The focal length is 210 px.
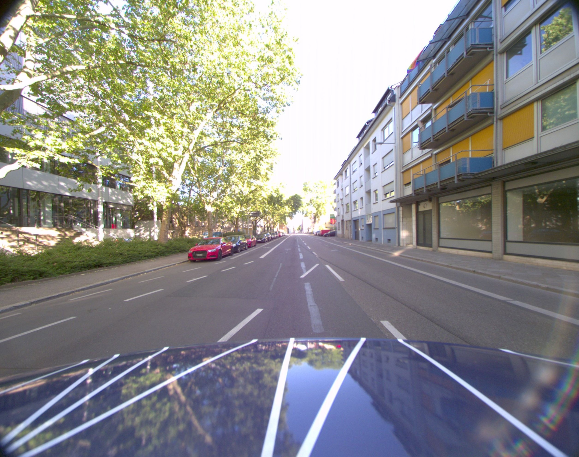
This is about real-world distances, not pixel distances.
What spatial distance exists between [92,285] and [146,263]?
16.9ft

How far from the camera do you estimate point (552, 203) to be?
12441 millimetres

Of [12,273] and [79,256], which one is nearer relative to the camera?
[12,273]

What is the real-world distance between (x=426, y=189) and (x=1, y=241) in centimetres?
2344

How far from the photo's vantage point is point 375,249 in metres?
17.1

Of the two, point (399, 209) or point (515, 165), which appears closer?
point (515, 165)

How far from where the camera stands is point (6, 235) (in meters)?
12.5

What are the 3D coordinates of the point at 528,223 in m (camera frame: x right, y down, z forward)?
(14.51, -0.29, 12.49)

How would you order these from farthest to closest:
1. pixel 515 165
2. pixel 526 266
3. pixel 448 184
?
pixel 448 184
pixel 526 266
pixel 515 165

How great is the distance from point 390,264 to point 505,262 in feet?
14.4

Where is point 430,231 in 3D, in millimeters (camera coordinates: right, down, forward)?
(9144, 207, 13415)

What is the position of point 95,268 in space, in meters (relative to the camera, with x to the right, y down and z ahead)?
(-8.66, 1.81, 9.48)

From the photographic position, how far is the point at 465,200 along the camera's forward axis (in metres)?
10.7

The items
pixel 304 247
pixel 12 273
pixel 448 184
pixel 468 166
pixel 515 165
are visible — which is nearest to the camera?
pixel 12 273

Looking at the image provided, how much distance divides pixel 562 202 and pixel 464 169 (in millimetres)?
9587

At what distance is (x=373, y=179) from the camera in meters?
22.9

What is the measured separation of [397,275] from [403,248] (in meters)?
10.2

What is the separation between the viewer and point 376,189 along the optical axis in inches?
879

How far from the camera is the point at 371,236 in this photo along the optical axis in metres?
25.9

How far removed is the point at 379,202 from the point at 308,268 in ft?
50.1

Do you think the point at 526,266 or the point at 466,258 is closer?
the point at 526,266

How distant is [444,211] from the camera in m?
12.6

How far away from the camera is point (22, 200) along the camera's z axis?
17.2 m
